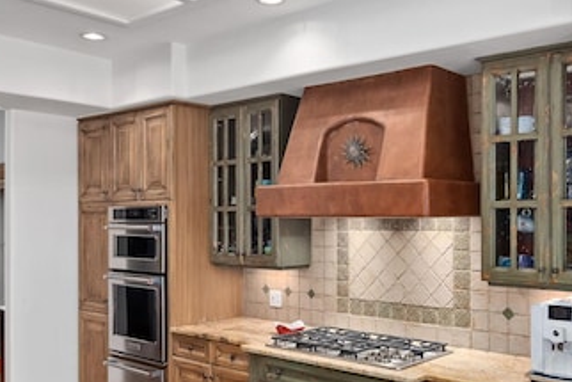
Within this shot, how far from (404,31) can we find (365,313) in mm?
1746

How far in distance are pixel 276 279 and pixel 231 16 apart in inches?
71.3

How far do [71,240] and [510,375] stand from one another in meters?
3.47

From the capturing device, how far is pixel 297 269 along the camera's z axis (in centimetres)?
432

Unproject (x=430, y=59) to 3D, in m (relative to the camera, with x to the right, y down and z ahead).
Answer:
(0.72, -0.65, 3.17)

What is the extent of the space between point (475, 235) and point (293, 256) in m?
1.21

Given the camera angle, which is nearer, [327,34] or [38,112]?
[327,34]

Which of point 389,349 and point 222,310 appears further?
point 222,310

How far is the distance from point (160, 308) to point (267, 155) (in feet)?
4.04

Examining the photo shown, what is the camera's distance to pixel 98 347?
4.90 meters

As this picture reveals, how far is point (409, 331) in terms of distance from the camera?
3708 millimetres

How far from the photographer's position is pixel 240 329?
4.19 metres

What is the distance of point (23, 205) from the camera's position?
4776mm

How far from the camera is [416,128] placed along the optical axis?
322 centimetres

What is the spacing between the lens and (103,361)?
4.84 metres

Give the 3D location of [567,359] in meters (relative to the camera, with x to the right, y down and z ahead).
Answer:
(1.16, 0.70, 2.56)

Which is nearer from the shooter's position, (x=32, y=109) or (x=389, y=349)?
(x=389, y=349)

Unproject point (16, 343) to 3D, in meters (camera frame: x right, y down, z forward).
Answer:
(-1.87, 1.08, 4.72)

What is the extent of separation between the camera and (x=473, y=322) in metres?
3.41

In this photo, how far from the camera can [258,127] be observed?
424 cm

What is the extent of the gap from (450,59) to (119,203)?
2.66 meters
